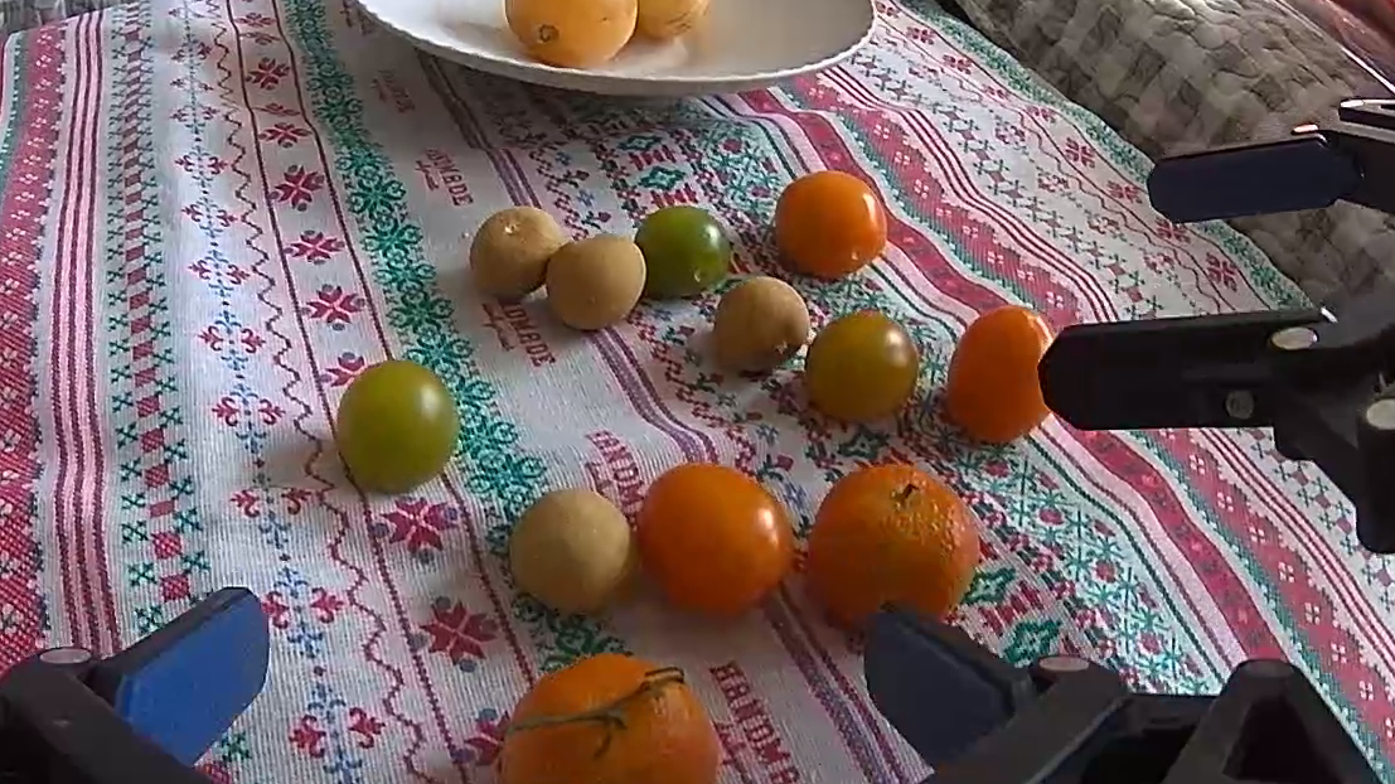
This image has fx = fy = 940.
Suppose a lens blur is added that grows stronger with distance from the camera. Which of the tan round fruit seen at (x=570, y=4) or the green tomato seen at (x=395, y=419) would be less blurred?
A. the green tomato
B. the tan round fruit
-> A
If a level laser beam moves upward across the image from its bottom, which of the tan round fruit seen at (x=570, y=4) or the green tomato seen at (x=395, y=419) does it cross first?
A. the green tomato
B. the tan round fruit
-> A
